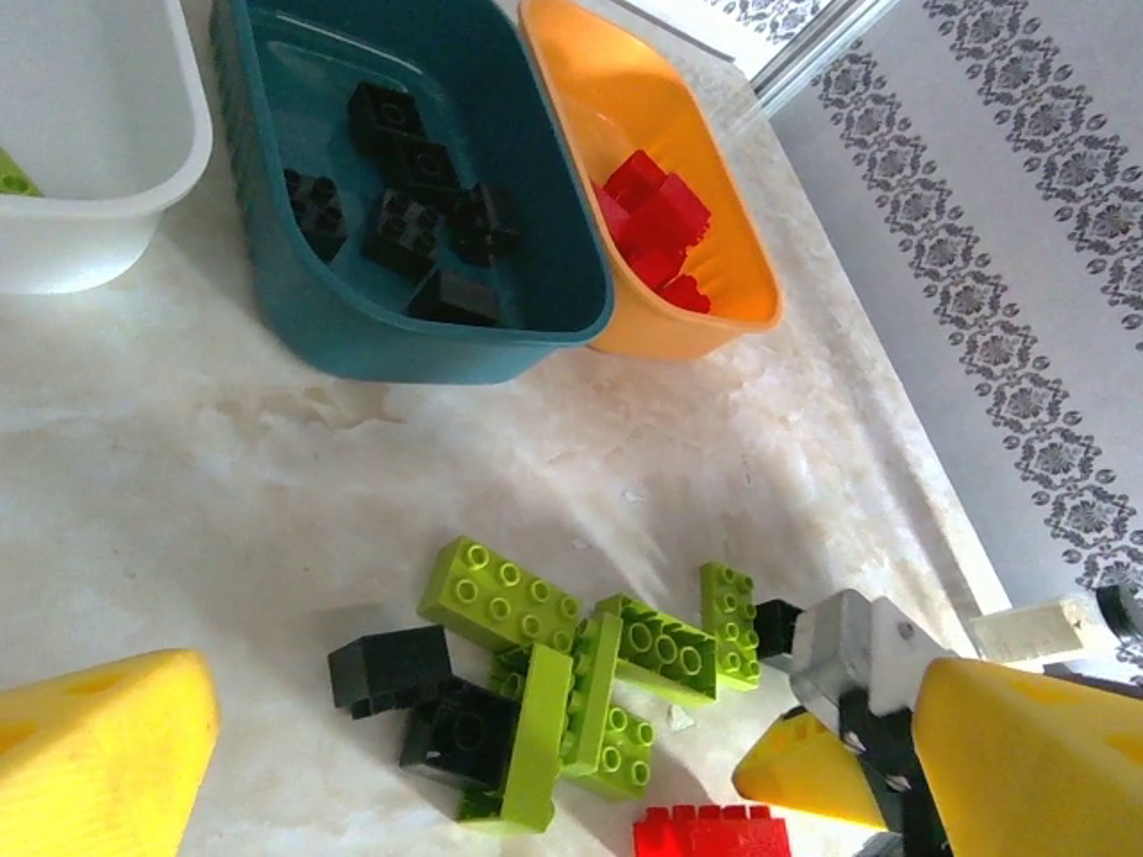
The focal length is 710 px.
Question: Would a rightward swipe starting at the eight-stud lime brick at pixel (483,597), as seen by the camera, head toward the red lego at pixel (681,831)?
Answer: yes

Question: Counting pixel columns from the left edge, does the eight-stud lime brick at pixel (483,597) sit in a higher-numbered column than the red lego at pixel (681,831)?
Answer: no

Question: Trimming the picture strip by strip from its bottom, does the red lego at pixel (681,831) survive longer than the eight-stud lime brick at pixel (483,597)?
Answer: no

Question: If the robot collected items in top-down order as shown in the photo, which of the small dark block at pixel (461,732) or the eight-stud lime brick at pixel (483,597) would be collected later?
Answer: the small dark block

